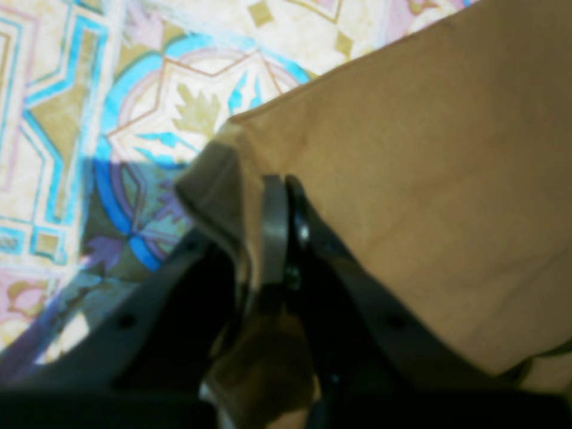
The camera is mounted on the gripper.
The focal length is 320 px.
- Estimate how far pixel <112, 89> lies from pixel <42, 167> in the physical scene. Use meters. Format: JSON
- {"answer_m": 0.03}
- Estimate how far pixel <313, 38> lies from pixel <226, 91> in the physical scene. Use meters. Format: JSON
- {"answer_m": 0.04}
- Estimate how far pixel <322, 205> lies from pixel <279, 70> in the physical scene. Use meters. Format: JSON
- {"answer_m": 0.05}
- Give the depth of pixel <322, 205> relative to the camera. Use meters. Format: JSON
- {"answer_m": 0.12}
